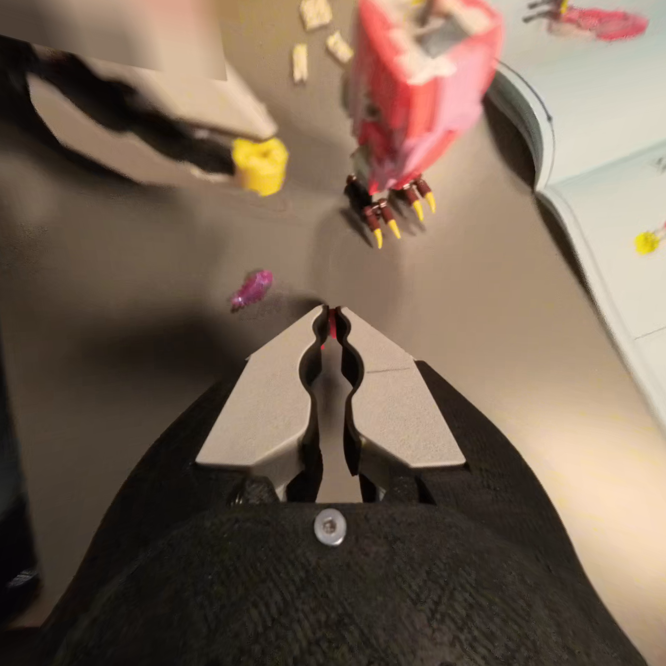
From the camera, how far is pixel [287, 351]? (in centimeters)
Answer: I'd say 10.1 centimeters.
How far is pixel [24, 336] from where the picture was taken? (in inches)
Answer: The camera is 6.7 inches from pixel [24, 336].
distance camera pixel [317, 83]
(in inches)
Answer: Depth: 7.1 inches.
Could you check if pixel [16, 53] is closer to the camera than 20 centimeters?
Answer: Yes
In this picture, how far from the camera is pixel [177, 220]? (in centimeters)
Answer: Looks like 17.4 centimeters.
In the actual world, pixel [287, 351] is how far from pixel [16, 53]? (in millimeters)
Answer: Straight line: 149 millimeters.
